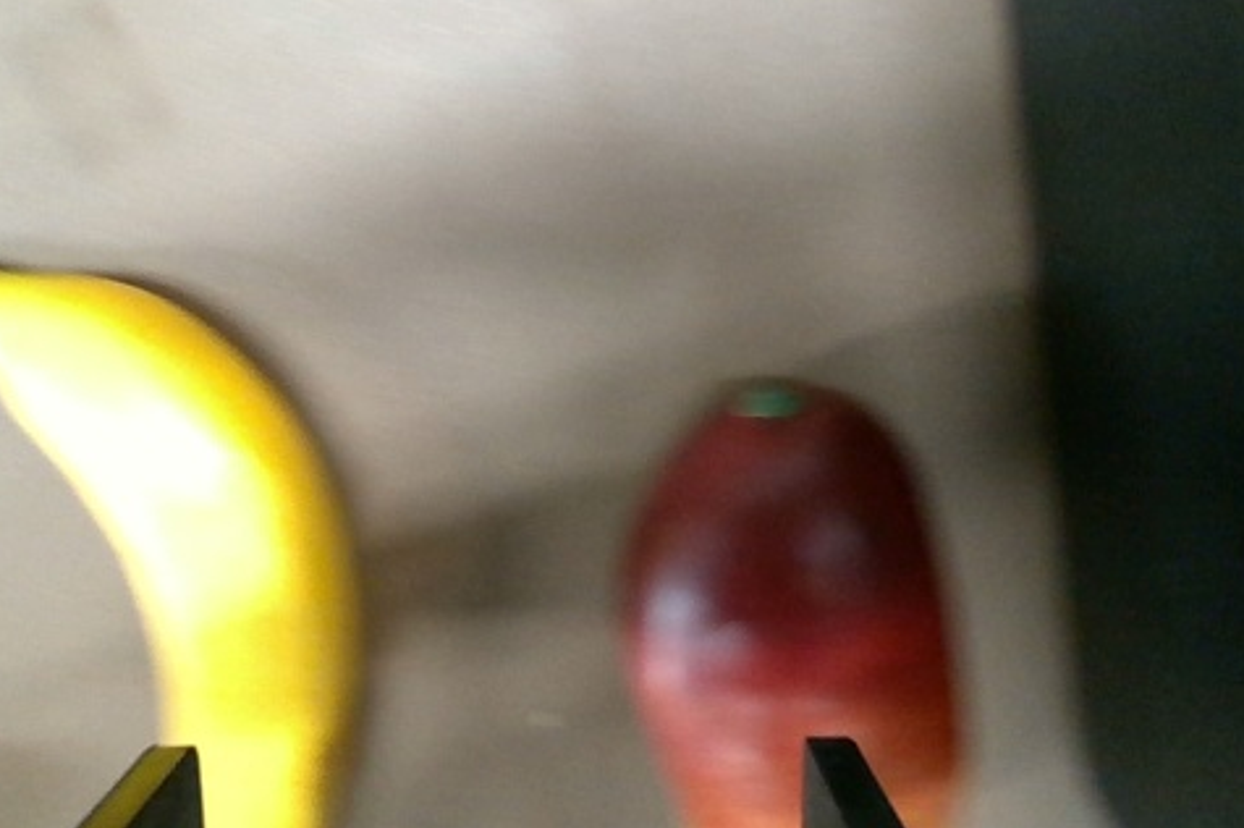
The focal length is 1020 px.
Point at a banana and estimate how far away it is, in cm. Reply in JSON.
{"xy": [205, 486], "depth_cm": 19.3}
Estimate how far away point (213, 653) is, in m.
0.20
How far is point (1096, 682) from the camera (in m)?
0.23
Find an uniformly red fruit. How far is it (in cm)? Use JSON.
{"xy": [781, 585], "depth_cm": 17.4}
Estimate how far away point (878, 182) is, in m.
0.20
